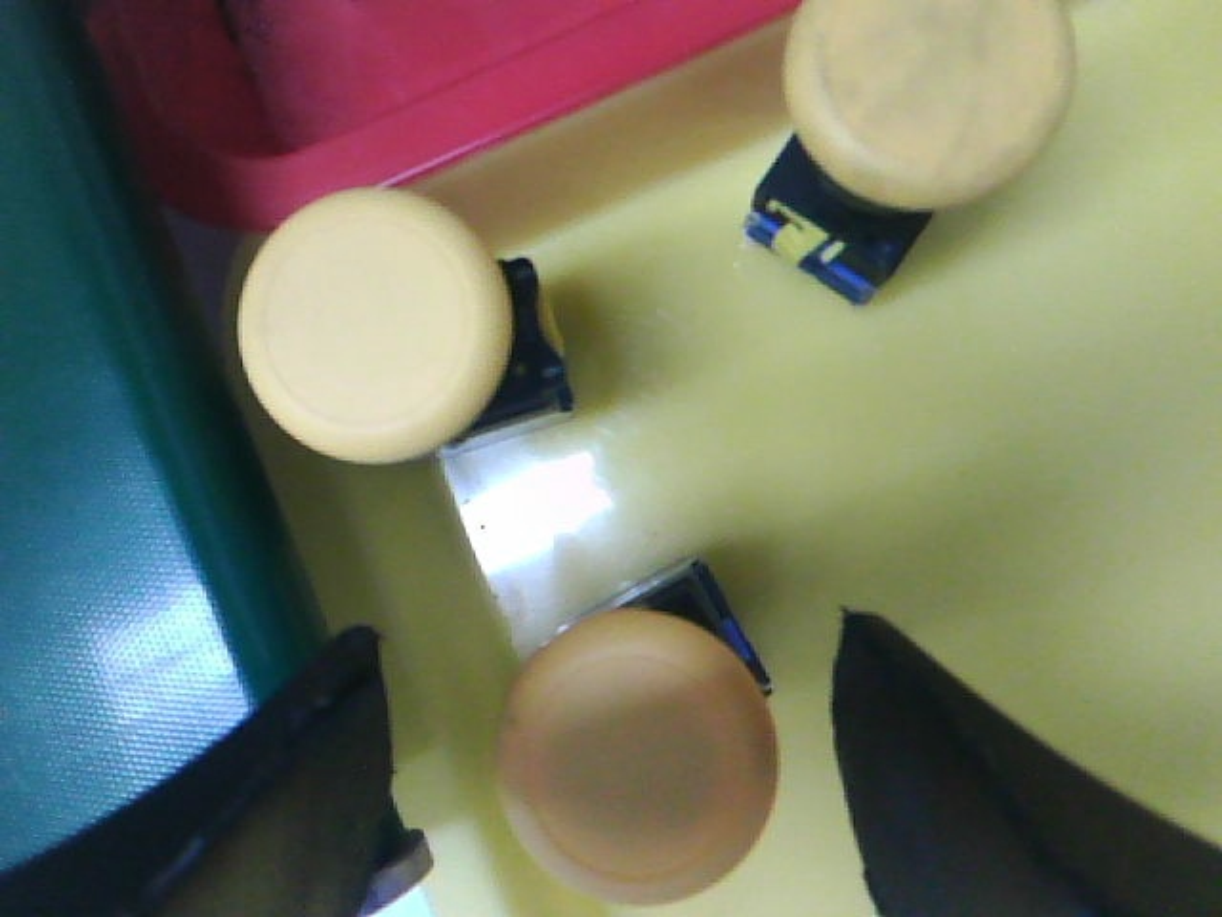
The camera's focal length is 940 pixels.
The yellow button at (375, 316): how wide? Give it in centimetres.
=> Close to 3.8 cm.
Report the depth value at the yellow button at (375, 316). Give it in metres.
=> Approximately 0.130 m.
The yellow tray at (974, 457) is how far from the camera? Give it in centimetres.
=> Its depth is about 19.8 cm.
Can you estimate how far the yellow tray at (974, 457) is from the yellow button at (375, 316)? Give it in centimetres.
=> Just about 13.0 cm.
